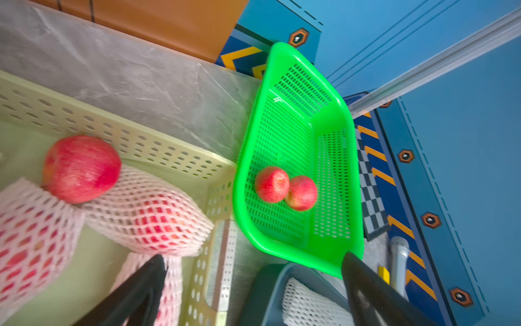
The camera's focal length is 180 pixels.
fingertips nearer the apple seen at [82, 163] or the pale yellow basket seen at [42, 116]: the apple
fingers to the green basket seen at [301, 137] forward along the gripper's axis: 37.4 cm
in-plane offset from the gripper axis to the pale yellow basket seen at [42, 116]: 19.6 cm left; 4.6 cm up
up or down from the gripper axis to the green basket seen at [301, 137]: down
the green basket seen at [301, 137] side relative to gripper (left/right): right
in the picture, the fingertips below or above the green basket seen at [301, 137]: below
